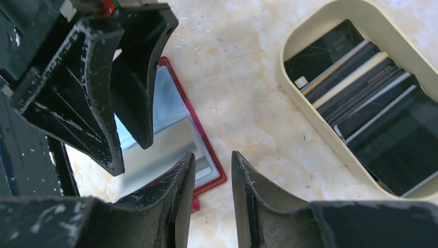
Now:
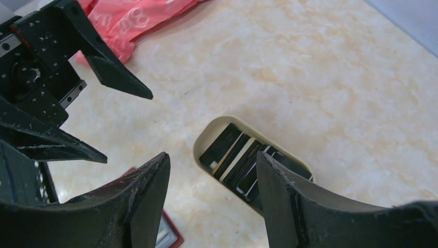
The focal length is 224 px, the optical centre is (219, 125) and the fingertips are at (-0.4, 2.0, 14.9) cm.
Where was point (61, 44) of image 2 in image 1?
out of view
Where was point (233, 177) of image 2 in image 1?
[333, 108]
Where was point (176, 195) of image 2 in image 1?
[227, 114]
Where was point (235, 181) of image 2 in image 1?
[334, 116]
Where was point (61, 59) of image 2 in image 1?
out of view
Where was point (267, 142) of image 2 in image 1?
[406, 66]
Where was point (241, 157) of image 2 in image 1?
[355, 80]
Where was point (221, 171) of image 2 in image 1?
[317, 94]
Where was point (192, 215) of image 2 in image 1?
[246, 148]
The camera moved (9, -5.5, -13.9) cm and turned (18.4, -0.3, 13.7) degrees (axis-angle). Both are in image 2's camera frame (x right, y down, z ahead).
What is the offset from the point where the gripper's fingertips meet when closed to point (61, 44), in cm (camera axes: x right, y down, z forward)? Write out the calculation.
In image 1: out of view, so can't triangulate
Depth by eye ≈ 22.4 cm
Right of the camera ≈ -16.0 cm
Down from the camera ≈ -8.3 cm
Offset = (right, down, depth) − fingertips = (-16.0, -8.3, 22.4) − (-0.4, 2.0, 14.9) = (-15.6, -10.3, 7.5) cm
Would closing now pinch that exact spot? no
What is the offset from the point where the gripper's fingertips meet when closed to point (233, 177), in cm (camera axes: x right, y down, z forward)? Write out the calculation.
In image 1: (333, 108)
Lens distortion: small
Without the rotation = (333, 108) rotated by (-18.4, 0.3, -13.7) degrees = (337, 153)
Shift in x = 337 − 233 = 104 px
Pixels from centre = 337 − 219 = 118 px
Depth = (focal length × move right − pixels from centre × move ahead) / shift = (224 × 9 − 118 × (-13.9)) / 104 = (2016 − (-1640.2)) / 104 = 3656.2 / 104 = 35.2 cm
Right of the camera = (x − centre x) × depth / focal length = (233 − 219) × 35.2 / 224 = 2.2 cm
Down from the camera = (y − centre y) × depth / focal length = (177 − 125) × 35.2 / 224 = 8.2 cm
Offset = (right, down, depth) − fingertips = (2.2, 8.2, 35.2) − (-0.4, 2.0, 14.9) = (2.6, 6.2, 20.3) cm
Would closing now pinch that exact spot? no
